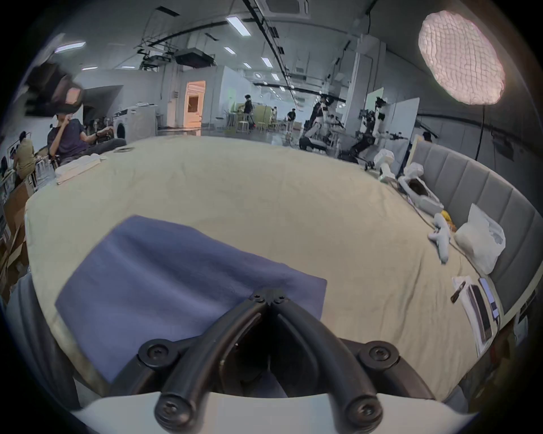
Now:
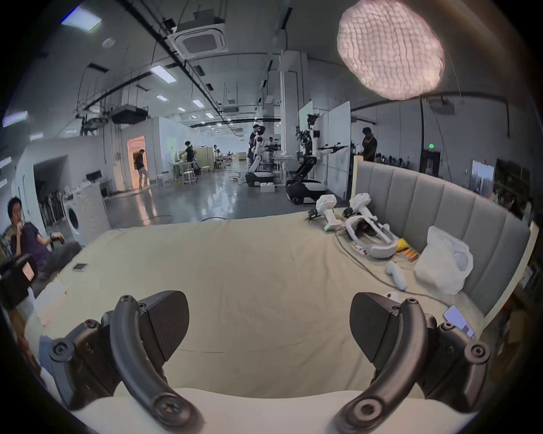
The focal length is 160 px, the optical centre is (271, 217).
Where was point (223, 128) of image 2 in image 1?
[285, 94]
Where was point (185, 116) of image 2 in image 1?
[249, 73]
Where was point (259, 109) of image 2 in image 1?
[326, 85]
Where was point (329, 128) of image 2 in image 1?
[393, 118]
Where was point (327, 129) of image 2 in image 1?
[391, 119]
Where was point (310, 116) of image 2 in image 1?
[379, 99]
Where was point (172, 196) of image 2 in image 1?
hidden
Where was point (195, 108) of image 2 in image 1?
[262, 67]
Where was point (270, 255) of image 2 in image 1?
[330, 171]
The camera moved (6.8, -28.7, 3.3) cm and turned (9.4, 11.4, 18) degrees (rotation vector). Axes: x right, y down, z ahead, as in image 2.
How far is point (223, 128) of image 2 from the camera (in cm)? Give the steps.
Match in image 1: (285, 94)
Lens distortion: too large to triangulate
Depth by eye ≈ 569.3 cm
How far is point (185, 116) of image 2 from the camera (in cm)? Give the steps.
Match in image 1: (249, 73)
Lens distortion: too large to triangulate
Depth by eye ≈ 551.4 cm
